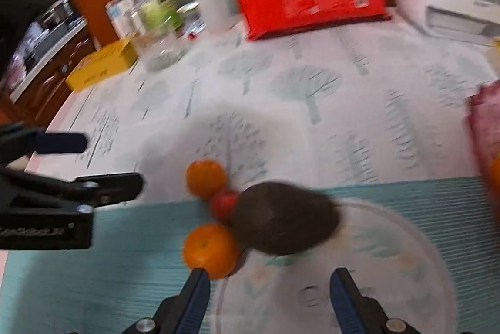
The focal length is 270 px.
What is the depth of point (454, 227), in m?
0.205
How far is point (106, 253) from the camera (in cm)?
24.8
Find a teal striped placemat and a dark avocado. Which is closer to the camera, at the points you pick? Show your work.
Teal striped placemat: at (93, 292), depth: about 22.7 cm
Dark avocado: at (279, 219), depth: about 18.4 cm
Comparison: 18.4 < 22.7
Closer to the camera: dark avocado
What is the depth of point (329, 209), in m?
0.199
